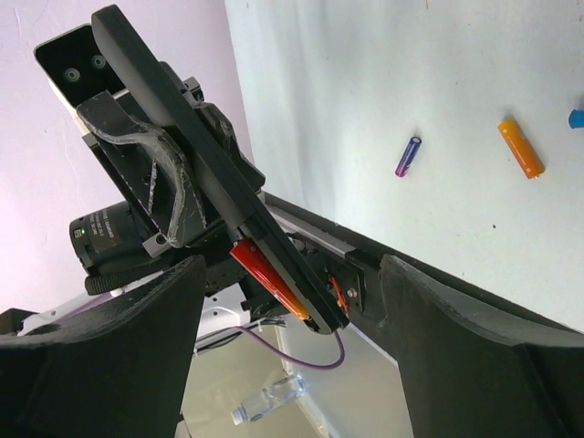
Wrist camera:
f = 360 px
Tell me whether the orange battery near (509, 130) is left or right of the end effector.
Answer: Right.
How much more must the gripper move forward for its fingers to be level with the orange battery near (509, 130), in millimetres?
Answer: 121 mm.
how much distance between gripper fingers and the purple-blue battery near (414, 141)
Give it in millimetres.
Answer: 225 mm.
